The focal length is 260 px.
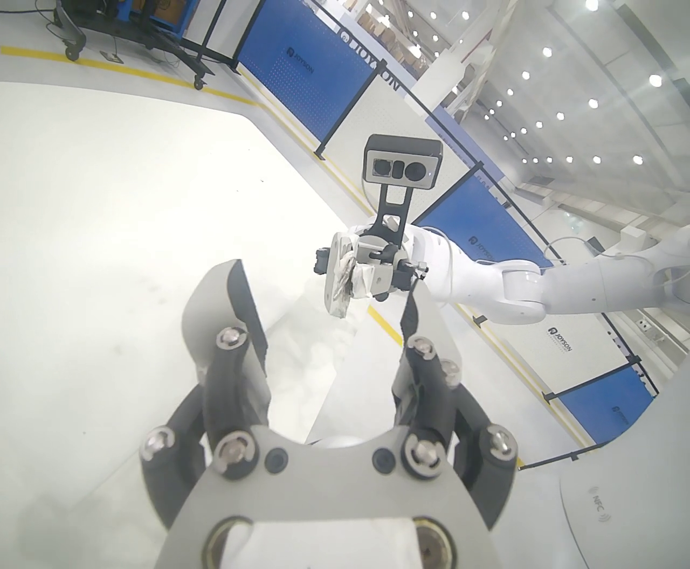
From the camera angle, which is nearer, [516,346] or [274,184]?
[274,184]

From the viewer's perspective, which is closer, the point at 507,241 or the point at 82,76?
the point at 82,76

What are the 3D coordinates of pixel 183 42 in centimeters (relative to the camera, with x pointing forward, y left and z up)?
(236.1, 150.6, 240.2)

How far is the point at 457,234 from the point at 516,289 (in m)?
2.81

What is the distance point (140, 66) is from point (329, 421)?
2.73 m

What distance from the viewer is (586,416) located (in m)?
3.12

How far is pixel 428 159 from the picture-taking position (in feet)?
0.71

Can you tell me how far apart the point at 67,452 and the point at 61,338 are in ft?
0.29

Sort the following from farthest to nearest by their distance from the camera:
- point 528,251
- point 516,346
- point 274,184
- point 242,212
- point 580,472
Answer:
point 516,346 > point 528,251 > point 274,184 > point 242,212 > point 580,472

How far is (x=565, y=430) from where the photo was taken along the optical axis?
2.97 m

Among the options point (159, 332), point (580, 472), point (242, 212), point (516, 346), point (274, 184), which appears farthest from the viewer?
point (516, 346)

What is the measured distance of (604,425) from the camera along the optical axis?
121.21 inches

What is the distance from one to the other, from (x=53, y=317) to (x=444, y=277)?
0.44 metres

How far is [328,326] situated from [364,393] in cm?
105.4

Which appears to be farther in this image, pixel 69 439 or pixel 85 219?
pixel 85 219

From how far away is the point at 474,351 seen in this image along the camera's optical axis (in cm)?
265.1

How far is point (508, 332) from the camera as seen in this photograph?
10.676ft

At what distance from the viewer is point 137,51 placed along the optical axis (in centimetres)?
185.8

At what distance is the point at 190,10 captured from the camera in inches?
84.54

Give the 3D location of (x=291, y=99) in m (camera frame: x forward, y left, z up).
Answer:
(2.986, 0.518, 2.186)

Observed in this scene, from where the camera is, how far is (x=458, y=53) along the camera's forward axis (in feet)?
13.37

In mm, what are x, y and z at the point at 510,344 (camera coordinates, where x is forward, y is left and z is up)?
(3288, -2294, -782)

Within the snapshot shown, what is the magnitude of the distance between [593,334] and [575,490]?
3.84 m
